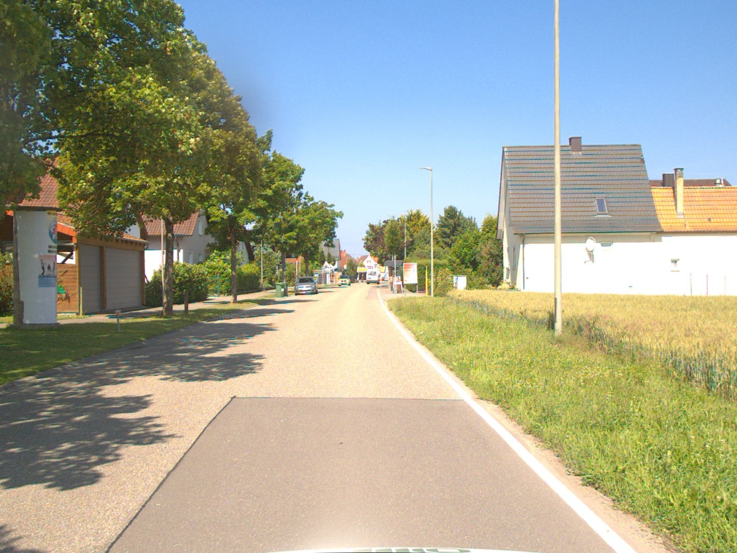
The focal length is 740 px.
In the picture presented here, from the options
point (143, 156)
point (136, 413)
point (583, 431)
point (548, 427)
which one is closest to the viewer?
point (583, 431)

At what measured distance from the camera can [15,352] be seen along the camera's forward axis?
48.8 feet

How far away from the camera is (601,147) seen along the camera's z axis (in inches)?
2014

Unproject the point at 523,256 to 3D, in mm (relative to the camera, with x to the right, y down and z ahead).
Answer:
(9939, -1235, 47826)

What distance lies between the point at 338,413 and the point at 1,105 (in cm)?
1079

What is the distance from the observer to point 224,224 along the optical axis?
39.2 meters

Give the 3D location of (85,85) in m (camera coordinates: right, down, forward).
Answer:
(-6.04, -3.90, 15.91)

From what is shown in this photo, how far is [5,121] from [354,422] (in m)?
9.92

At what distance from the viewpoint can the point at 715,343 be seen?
32.6ft

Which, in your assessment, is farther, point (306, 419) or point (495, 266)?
point (495, 266)

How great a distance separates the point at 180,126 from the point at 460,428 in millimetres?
10096

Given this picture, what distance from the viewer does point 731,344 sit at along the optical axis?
10061 millimetres

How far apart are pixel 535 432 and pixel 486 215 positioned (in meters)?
54.7

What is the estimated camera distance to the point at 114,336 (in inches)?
758

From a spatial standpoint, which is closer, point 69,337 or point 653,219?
point 69,337

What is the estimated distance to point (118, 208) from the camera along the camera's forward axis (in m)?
23.6

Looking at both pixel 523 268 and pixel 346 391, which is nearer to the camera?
pixel 346 391

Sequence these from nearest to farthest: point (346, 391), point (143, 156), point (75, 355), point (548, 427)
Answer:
point (548, 427)
point (346, 391)
point (75, 355)
point (143, 156)

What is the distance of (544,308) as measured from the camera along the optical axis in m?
21.4

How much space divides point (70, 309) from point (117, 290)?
15.7 ft

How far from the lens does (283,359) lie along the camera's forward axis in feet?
43.2

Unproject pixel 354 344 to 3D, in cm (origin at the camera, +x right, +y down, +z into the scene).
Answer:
(-30, 142, 1632)

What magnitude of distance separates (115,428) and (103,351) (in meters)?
8.88
